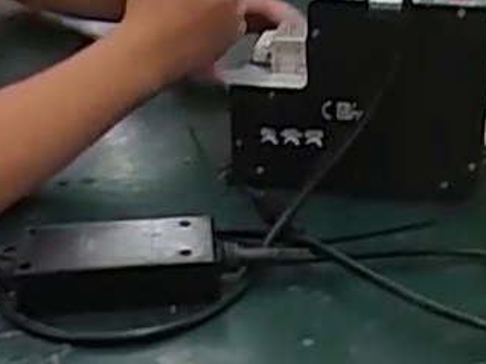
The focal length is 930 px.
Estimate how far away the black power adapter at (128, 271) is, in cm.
54.8
